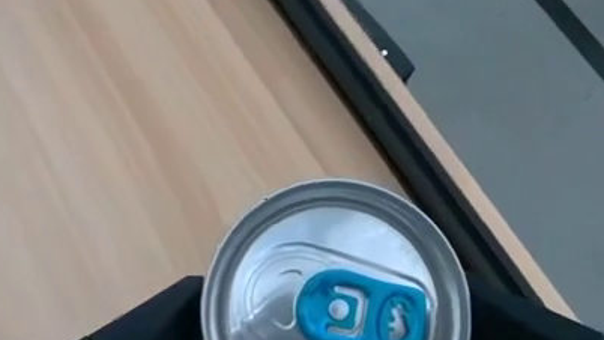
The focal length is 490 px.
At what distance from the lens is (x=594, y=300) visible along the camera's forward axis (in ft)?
3.827

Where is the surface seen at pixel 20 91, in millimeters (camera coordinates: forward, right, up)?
(241, -141, 39)

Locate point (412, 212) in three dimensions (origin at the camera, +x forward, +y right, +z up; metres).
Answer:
(0.098, 0.022, -0.009)

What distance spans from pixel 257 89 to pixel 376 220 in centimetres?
16.7

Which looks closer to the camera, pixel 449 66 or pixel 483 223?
pixel 483 223

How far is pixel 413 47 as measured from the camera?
134.9 cm

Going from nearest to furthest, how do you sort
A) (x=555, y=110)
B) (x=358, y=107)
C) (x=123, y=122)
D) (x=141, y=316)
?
(x=141, y=316)
(x=123, y=122)
(x=358, y=107)
(x=555, y=110)

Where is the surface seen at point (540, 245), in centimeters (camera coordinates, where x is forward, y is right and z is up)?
(119.7, 58.7, -18.8)

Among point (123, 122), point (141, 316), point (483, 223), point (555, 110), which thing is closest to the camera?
point (141, 316)

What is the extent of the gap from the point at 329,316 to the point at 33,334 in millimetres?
173

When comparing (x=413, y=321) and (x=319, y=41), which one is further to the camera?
(x=319, y=41)

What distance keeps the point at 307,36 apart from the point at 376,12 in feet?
3.746

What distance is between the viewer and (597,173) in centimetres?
128.3

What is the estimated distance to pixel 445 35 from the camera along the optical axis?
4.505 feet

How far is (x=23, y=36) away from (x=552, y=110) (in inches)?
53.34

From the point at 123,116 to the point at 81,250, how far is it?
69 millimetres

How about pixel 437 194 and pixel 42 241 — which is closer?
pixel 42 241

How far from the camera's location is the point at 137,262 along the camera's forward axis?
0.219m

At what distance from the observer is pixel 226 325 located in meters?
0.089

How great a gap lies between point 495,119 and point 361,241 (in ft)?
4.296

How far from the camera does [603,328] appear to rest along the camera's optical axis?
45.14 inches

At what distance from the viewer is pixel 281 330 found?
91 millimetres

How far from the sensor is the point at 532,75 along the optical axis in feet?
4.463
